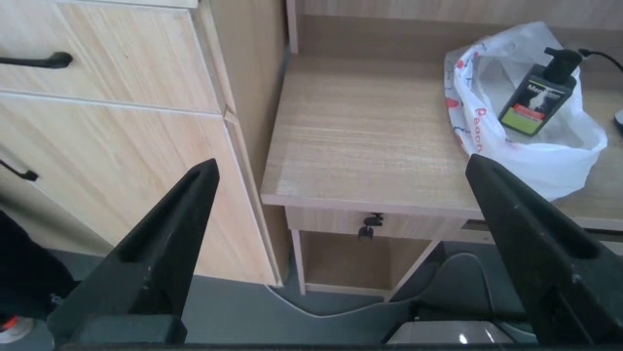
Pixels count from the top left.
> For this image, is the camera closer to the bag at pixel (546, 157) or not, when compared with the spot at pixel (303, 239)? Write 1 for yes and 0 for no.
1
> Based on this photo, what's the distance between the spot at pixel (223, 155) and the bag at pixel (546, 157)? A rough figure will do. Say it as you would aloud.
Four hundred twenty millimetres.
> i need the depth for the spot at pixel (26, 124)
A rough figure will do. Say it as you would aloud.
Four hundred sixty-three millimetres.
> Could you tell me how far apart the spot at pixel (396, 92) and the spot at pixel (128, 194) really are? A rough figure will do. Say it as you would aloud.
Five hundred thirty-seven millimetres.
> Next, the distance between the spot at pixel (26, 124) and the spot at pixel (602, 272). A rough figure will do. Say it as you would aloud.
Six hundred twenty-seven millimetres.
